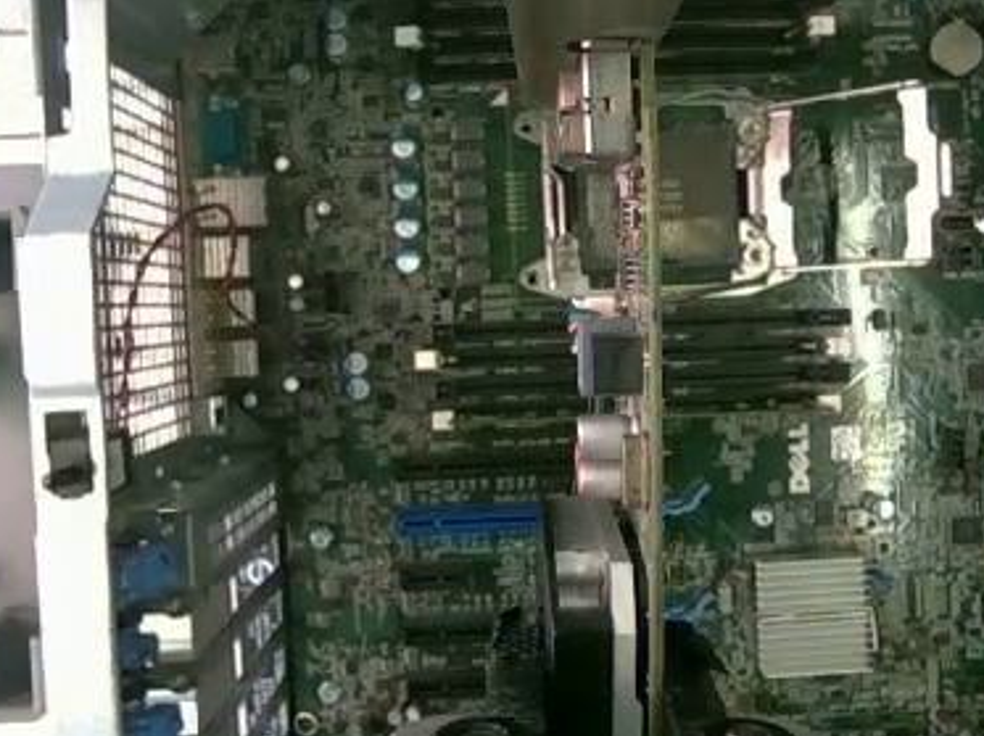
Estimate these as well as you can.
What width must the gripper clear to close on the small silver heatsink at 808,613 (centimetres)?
4.4 cm
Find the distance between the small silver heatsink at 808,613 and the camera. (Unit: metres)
0.386 m or so.
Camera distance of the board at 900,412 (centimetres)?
It's roughly 39.1 cm from the lens.
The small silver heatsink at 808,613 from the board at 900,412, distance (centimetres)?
Roughly 8.3 cm in a straight line.
